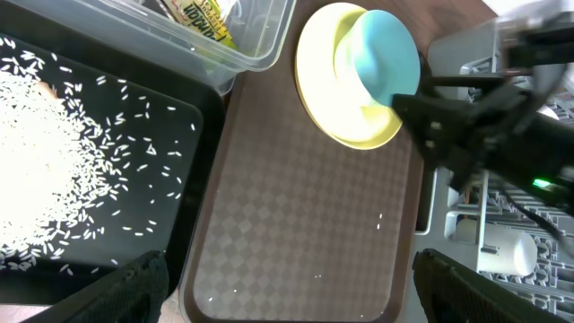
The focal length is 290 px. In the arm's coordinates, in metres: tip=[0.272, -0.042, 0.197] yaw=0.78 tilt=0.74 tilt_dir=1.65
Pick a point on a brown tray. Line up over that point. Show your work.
Brown tray: pixel (298, 258)
Going straight down, the gripper lands at: (177, 214)
Error right in the picture: about 0.133 m
Error up in the picture: about -0.055 m
Picture right, in the arm's axes = (cos(yaw), sin(yaw)) = (cos(0.78), sin(0.78)) = (0.711, 0.703)
Picture up, in the arm's axes = (-sin(yaw), cos(yaw)) = (-0.703, 0.711)
Move = error right * picture right + error up * picture up = 0.133 * (0.711, 0.703) + (-0.055) * (-0.703, 0.711) = (0.133, 0.054) m
Goal = tip + move = (0.272, -0.042) + (0.133, 0.054) = (0.405, 0.012) m
Distance to move = sqrt(0.133^2 + 0.054^2) = 0.144 m
Lined up before moving (within 0.02 m)? 0.144 >= 0.02, so no
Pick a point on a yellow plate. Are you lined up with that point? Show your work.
Yellow plate: pixel (361, 126)
Going straight down, the gripper lands at: (177, 214)
Error right in the picture: about 0.224 m
Error up in the picture: about 0.106 m
Picture right, in the arm's axes = (cos(yaw), sin(yaw)) = (cos(0.78), sin(0.78)) = (0.711, 0.703)
Picture up, in the arm's axes = (-sin(yaw), cos(yaw)) = (-0.703, 0.711)
Move = error right * picture right + error up * picture up = 0.224 * (0.711, 0.703) + 0.106 * (-0.703, 0.711) = (0.085, 0.233) m
Goal = tip + move = (0.272, -0.042) + (0.085, 0.233) = (0.357, 0.191) m
Distance to move = sqrt(0.085^2 + 0.233^2) = 0.248 m
Lined up (within 0.02 m)? 0.248 >= 0.02, so no
